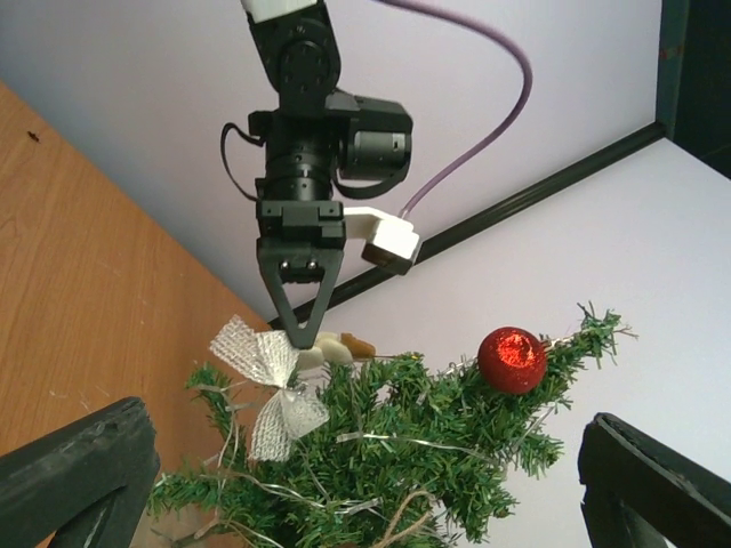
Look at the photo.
the spot at 658,425 compared to the spot at 32,312, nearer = spot at 32,312
Euclidean the spot at 681,176–the spot at 161,158 (cm) = 96.6
farther object (the spot at 335,478 | the spot at 65,201) = spot at 65,201
the spot at 61,485 depth (from camera) (cm) = 6.9
the spot at 681,176 z-depth (cm) = 86.7
the spot at 161,158 camera range (cm) = 73.3
the spot at 658,425 distance from the spot at 61,485 (cm) = 77.3
